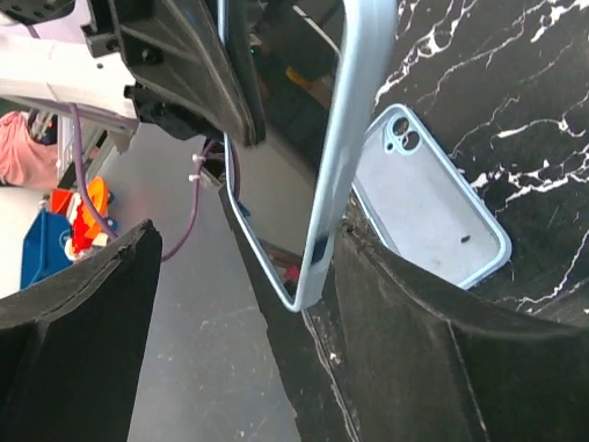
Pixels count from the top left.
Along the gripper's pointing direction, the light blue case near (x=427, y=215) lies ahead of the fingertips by 11 cm.
